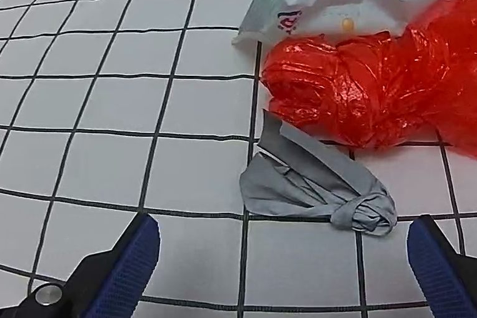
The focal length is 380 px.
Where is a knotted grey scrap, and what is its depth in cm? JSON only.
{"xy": [316, 190], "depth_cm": 15.0}
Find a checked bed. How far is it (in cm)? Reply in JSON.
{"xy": [34, 74], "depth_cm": 20.1}
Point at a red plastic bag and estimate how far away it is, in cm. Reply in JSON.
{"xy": [434, 62], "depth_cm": 14.8}
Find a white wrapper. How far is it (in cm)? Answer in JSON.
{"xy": [334, 9], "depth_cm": 16.9}
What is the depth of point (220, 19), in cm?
23.1
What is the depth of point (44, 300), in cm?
6.6
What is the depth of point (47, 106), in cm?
18.6
